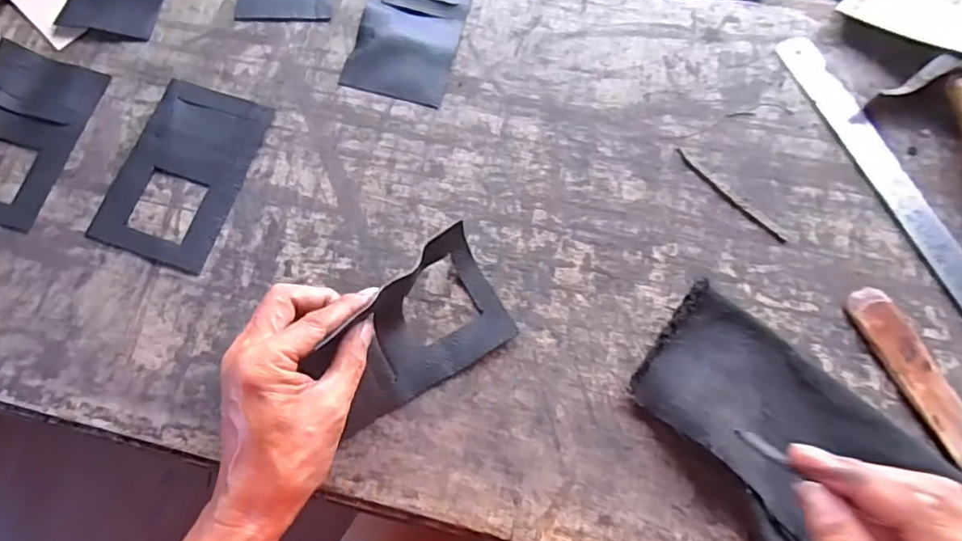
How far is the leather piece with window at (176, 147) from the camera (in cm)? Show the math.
Opposite edges: (221, 93), (140, 257)
Real span ≈ 13.1 cm
Apparent span = √((221 - 140)² + (257 - 93)²) = 183 px
Focal length ≈ 580 px
Depth = focal length × real span / apparent span = 580 × 13.1 / 183 = 41.5 cm
